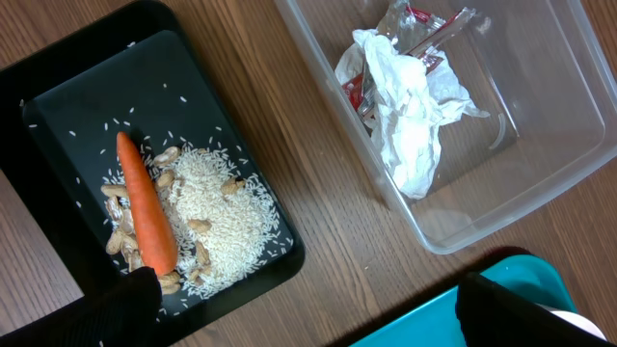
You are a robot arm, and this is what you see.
**Question:** If this photo were mirrored side-to-side, on which side of centre would the carrot be: right or left?
**Answer:** right

**Question:** If the right half of the photo were blacked out, could you still see the carrot?
**Answer:** yes

**Question:** Where would you grab the black tray at 97,75, its right or left side, to pull it out toward the nearest side edge of the image?
**Answer:** left

